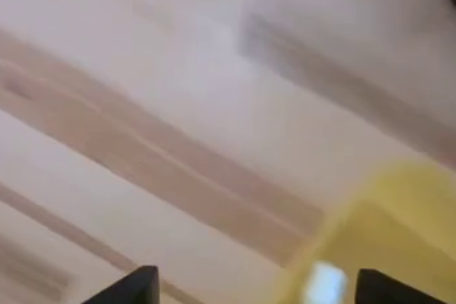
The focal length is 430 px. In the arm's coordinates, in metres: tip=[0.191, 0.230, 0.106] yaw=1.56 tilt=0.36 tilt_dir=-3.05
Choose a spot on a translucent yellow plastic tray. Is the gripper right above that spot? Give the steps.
Translucent yellow plastic tray: pixel (415, 230)
Spot straight below the gripper: (245, 247)
Gap right in the image: about 0.089 m
Gap up in the image: about 0.009 m
Image right, in the arm's axes = (cos(yaw), sin(yaw)) = (cos(1.56), sin(1.56)) = (0.011, 1.000)
Image up, in the arm's axes = (-sin(yaw), cos(yaw)) = (-1.000, 0.011)
Move = gap right * image right + gap up * image up = 0.089 * (0.011, 1.000) + 0.009 * (-1.000, 0.011) = (-0.008, 0.089) m
New position = tip + move = (0.191, 0.230) + (-0.008, 0.089) = (0.183, 0.319) m
Distance to move = sqrt((-0.008)^2 + 0.089^2) = 0.089 m
Lined up (within 0.02 m)? 0.089 >= 0.02, so no
